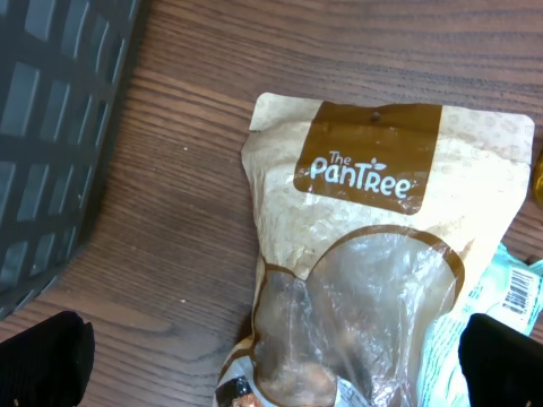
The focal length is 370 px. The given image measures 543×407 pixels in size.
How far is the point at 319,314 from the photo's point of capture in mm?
195

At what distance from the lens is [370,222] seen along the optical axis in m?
0.198

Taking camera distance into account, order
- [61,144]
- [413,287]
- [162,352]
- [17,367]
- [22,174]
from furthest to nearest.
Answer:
[162,352], [413,287], [61,144], [22,174], [17,367]

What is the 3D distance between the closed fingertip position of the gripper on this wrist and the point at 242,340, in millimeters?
173

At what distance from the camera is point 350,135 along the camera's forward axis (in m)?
0.209

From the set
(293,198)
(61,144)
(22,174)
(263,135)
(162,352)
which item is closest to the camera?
(22,174)

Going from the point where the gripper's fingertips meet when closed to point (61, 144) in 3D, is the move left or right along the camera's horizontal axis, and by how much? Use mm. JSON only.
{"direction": "left", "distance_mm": 93}

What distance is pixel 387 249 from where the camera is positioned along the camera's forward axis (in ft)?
0.636

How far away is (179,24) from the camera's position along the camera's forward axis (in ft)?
0.806

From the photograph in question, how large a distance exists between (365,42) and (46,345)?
9.40 inches

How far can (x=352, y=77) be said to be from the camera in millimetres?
242

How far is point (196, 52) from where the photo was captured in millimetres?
246

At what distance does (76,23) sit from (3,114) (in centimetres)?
5.3

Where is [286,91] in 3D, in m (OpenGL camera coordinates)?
(0.010, 0.075, -0.244)

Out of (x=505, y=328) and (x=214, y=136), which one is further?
(x=214, y=136)

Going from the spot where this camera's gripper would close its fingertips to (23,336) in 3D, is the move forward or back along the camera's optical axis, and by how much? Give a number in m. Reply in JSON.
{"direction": "back", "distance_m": 0.021}

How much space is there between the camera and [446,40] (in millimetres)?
237

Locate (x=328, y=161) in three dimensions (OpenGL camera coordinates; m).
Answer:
(0.032, 0.024, -0.207)

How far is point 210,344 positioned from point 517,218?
8.75 inches

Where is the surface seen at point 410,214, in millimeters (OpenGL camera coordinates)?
(72, -6, -193)

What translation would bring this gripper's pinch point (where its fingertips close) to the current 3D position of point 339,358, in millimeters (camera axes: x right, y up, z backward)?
(39, -48, -99)

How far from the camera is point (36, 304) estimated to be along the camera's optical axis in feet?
0.864

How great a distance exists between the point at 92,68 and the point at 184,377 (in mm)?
209

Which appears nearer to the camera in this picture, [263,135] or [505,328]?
[505,328]

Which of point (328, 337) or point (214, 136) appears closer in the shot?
point (328, 337)

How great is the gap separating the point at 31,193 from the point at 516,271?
0.262 m

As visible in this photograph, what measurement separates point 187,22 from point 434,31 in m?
0.163
